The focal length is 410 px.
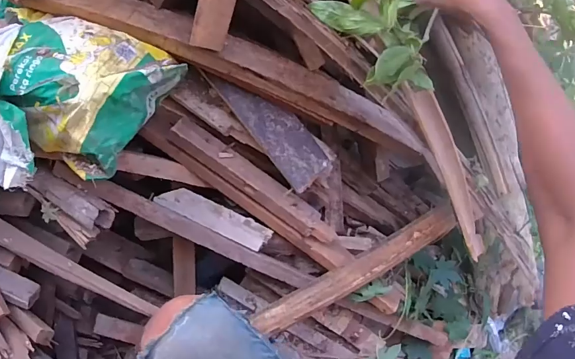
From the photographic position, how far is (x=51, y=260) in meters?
0.771

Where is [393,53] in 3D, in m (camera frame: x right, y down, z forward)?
(0.168, -0.197, 0.598)

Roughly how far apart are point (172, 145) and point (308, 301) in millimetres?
432

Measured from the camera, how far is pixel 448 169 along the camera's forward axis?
703 millimetres

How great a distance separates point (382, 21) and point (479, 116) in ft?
1.735

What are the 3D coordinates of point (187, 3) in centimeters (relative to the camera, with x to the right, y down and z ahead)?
(-17.9, -34.4, 71.6)

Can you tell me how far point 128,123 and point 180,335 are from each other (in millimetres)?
459

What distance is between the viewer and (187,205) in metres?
0.864

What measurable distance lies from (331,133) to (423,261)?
41.8cm

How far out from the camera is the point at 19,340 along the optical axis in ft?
2.310

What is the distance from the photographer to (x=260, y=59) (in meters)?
0.754

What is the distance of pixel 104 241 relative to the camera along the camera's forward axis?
1.108 meters

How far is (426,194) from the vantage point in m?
1.326

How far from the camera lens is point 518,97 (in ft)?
1.149

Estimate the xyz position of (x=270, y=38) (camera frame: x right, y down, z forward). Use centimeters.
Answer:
(-2.9, -30.7, 85.2)

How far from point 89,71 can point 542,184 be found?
626mm

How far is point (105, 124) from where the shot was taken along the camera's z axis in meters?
0.612
